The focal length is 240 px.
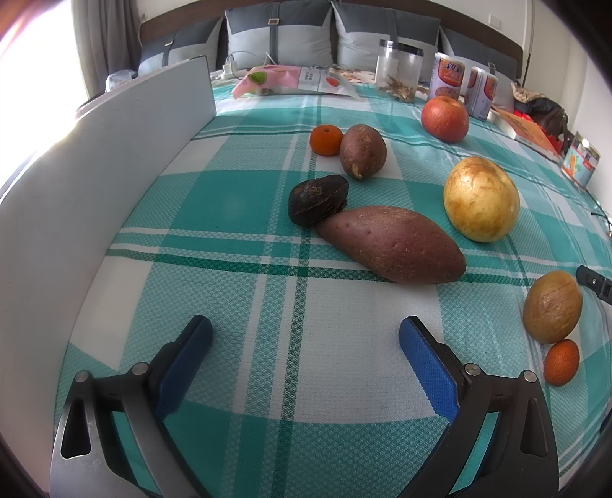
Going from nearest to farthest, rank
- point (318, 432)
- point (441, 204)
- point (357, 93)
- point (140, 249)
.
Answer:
point (318, 432) < point (140, 249) < point (441, 204) < point (357, 93)

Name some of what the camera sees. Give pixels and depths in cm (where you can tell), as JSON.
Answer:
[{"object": "brown fruit", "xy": [552, 306]}, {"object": "tangerine", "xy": [325, 140], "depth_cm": 19.4}, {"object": "plaid cloth", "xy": [237, 199], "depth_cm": 17.0}, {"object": "dark fruit", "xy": [317, 199], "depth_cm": 13.5}, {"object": "white board", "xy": [114, 153], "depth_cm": 13.2}]

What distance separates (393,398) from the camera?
0.089 meters

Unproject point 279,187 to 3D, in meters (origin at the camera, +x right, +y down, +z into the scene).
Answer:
(-0.018, -0.052, 0.178)

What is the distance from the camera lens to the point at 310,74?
0.311 m

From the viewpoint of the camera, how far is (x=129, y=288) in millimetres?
125

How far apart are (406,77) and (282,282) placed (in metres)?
0.445

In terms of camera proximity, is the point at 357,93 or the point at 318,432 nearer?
the point at 318,432

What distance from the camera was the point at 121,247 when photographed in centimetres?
14.4

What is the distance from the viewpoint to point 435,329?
0.108 meters

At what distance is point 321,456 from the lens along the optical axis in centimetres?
7.4

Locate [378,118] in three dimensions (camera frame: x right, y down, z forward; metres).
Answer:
(0.101, -0.182, 0.271)

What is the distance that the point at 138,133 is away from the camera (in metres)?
0.154

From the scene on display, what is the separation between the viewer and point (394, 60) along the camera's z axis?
0.294 m

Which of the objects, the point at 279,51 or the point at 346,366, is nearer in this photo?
the point at 346,366

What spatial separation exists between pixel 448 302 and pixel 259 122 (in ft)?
0.916

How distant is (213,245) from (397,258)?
0.110m

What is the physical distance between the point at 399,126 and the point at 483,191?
7.71 inches
